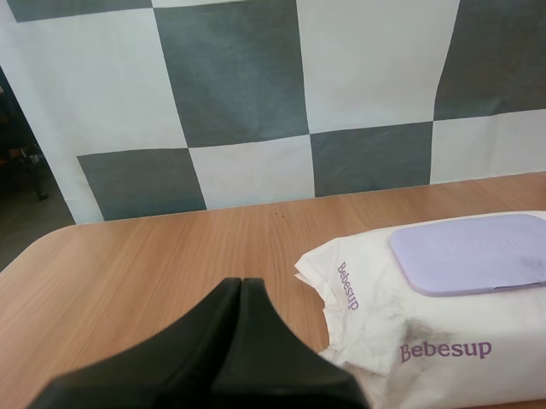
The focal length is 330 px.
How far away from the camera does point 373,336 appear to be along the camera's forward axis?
0.617 ft

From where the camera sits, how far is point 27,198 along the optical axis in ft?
6.476

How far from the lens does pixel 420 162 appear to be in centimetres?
43.2

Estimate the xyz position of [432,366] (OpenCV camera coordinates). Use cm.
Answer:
(8.6, 9.1, 18.3)

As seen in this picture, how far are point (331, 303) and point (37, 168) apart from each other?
261.7 centimetres

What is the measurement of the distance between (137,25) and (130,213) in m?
0.246

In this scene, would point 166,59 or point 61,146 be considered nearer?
point 166,59

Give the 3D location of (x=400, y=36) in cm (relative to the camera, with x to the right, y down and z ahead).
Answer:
(12.6, -17.5, 34.2)

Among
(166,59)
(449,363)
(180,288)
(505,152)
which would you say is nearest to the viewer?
(449,363)

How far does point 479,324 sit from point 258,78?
32.0cm

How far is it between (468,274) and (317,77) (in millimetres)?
270

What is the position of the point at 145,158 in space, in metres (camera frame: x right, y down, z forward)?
(-0.174, -0.059, 0.430)

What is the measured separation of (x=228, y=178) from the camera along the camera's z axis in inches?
17.41

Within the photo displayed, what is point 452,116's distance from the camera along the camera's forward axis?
0.400 metres

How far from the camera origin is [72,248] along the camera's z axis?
42.1 centimetres

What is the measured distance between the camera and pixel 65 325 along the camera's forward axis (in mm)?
305

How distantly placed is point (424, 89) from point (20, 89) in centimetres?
47.2

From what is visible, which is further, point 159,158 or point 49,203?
point 49,203

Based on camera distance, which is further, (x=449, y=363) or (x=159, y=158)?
(x=159, y=158)

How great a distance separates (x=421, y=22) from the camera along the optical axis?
332 mm

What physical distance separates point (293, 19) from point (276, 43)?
30 mm

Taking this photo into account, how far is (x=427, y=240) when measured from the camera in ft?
0.731

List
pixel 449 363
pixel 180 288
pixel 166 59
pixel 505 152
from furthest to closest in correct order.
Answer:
pixel 505 152, pixel 166 59, pixel 180 288, pixel 449 363
